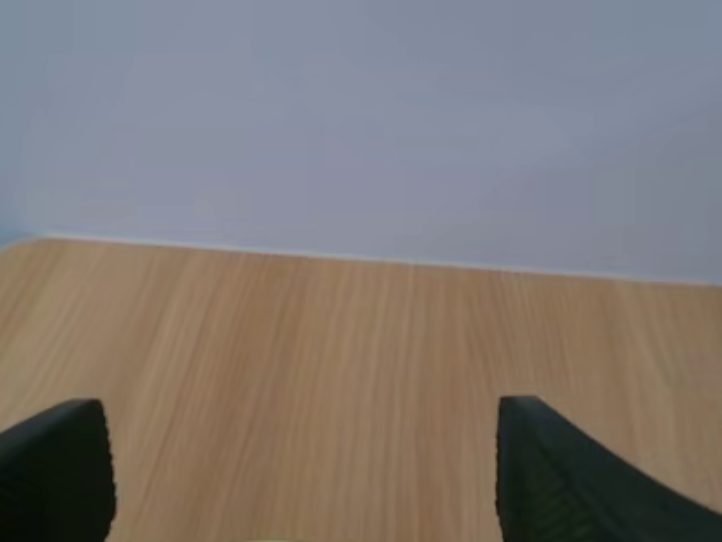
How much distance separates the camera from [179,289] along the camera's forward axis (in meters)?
0.448

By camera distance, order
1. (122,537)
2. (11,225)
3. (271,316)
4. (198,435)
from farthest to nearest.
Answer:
1. (11,225)
2. (271,316)
3. (198,435)
4. (122,537)

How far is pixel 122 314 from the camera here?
43.6 centimetres

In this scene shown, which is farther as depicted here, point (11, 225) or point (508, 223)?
point (11, 225)

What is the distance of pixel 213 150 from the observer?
39.9 centimetres

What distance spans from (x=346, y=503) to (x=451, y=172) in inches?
7.31

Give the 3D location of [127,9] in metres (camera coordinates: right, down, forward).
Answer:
(-0.113, -0.126, 0.333)

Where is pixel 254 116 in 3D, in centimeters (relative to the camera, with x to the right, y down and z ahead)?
(-5.8, -8.4, 37.5)

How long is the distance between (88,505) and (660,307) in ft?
1.263

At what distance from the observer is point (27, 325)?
43.3 cm

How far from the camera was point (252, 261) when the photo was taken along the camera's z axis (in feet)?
1.516

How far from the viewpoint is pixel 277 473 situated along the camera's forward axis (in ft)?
1.187

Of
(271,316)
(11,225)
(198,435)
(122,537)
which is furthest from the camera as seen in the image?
(11,225)

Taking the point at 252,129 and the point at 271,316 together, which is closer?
the point at 252,129

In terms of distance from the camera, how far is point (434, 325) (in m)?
0.421

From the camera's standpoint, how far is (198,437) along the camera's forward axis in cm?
37.7

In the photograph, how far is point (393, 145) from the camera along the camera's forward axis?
0.379 meters

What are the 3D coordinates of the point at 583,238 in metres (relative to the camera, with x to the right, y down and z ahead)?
(0.134, -0.020, 0.415)

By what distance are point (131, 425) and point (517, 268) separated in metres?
0.249

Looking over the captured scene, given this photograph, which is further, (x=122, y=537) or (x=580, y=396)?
(x=580, y=396)

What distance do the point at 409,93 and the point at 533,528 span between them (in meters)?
0.282

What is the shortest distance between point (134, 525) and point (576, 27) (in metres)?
0.317

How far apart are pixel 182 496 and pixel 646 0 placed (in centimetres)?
32.1
